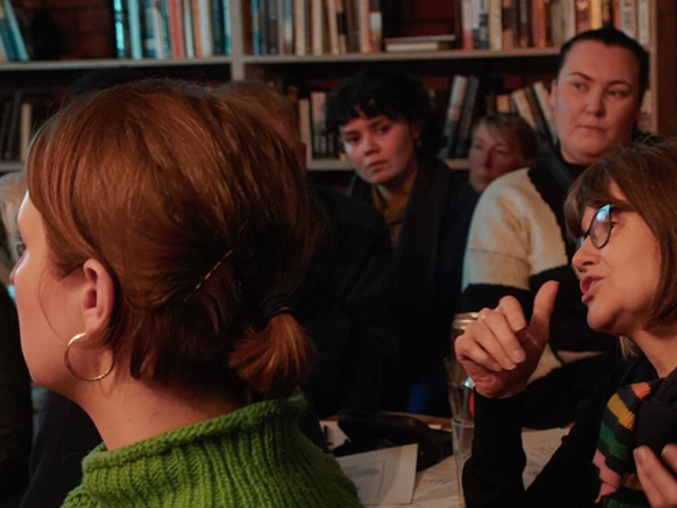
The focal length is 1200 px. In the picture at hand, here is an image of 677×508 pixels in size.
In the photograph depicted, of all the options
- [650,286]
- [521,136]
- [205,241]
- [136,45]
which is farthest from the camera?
[136,45]

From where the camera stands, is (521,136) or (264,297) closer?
(264,297)

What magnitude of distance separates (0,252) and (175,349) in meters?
2.72

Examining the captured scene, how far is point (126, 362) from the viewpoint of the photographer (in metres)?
1.17

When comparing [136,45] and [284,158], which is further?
[136,45]

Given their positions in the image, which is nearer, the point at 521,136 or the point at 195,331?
the point at 195,331

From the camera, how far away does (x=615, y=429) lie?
1.62m

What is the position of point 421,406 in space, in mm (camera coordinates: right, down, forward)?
(237, 438, 3432)

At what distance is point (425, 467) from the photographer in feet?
7.88

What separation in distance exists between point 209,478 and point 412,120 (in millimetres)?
2744

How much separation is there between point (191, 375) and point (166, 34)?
397 centimetres

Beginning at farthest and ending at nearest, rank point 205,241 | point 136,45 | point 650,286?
point 136,45 → point 650,286 → point 205,241

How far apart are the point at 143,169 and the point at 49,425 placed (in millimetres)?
986

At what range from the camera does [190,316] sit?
1.15 metres

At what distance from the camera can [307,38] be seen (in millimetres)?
4727

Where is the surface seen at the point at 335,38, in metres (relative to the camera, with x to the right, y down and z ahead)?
(0.00, -0.82, 4.69)

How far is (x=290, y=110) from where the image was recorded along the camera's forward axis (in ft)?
9.20

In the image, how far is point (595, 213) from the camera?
173 cm

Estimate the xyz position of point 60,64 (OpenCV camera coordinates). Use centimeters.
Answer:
(-110, -76, 514)

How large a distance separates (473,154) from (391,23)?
0.79 m

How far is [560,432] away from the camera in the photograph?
8.30 feet

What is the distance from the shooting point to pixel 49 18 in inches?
207

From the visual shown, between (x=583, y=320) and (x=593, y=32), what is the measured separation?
841 millimetres
